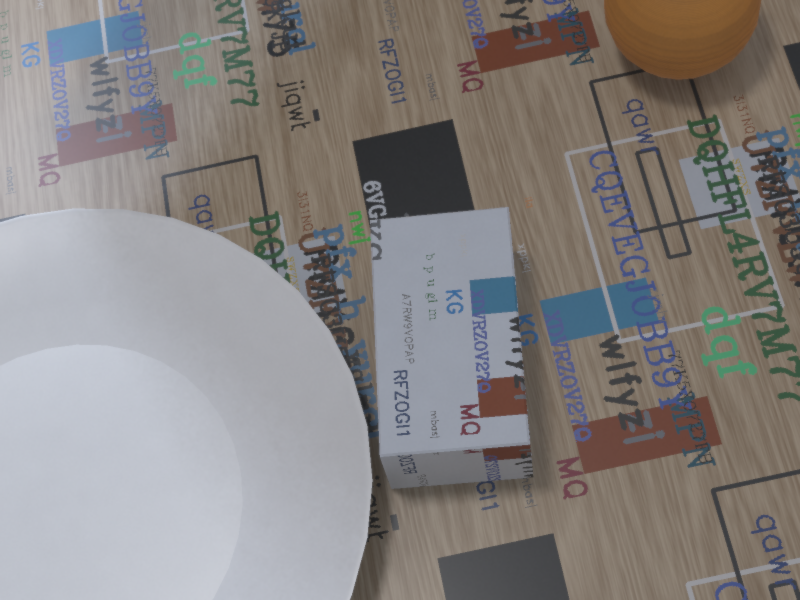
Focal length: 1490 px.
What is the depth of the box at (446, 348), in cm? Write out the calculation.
Physical span ≈ 10.8 cm
Edge pixels: (434, 214), (458, 483)
Apparent span = √((458 - 434)² + (483 - 214)²) = 270 px
Distance from the camera = focal length · physical span / apparent span = 1490 · 10.8 / 270 = 59.6 cm
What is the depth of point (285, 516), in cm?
58.0
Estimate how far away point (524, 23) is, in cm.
68.3
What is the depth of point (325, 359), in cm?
59.4
